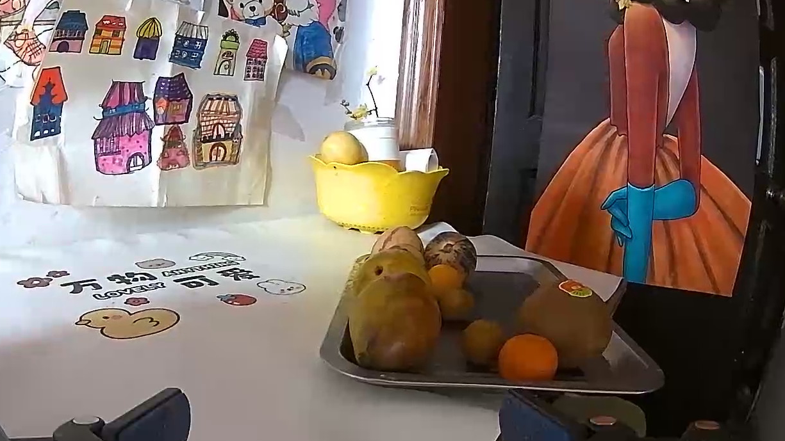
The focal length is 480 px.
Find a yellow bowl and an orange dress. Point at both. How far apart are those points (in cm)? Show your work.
Yellow bowl: pixel (372, 198), depth ≈ 64.4 cm
Orange dress: pixel (696, 253), depth ≈ 89.7 cm
Offset in the image plane ≈ 78.5 cm
Depth offset = 89.7 - 64.4 = 25.3 cm
Distance = sqrt(offset in the image plane^2 + depth offset^2) = sqrt(78.5^2 + 25.3^2) = 82.5 cm
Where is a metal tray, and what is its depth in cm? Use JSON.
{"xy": [500, 285], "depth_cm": 44.7}
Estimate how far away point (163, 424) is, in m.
0.107
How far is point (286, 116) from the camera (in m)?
0.699
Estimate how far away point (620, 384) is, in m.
0.236
